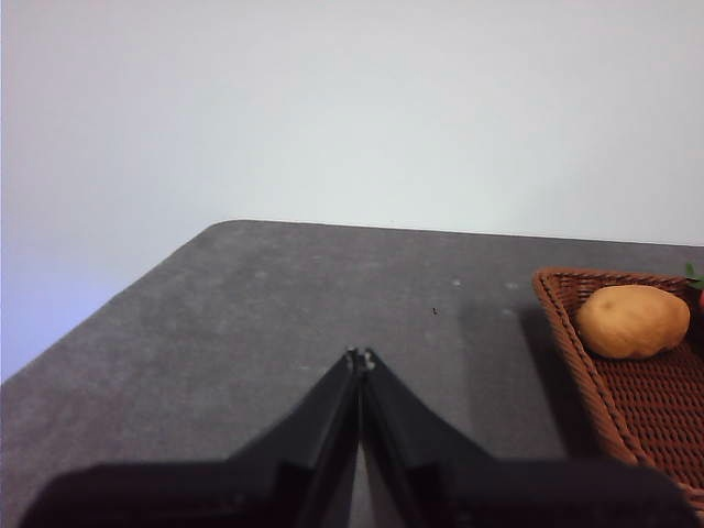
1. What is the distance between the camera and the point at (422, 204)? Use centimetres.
78.5
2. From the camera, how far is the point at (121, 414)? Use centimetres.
37.4
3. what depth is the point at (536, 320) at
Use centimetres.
53.0
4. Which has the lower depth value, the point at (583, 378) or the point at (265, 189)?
point at (583, 378)
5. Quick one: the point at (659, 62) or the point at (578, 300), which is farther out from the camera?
point at (659, 62)
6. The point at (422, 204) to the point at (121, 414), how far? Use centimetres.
53.6
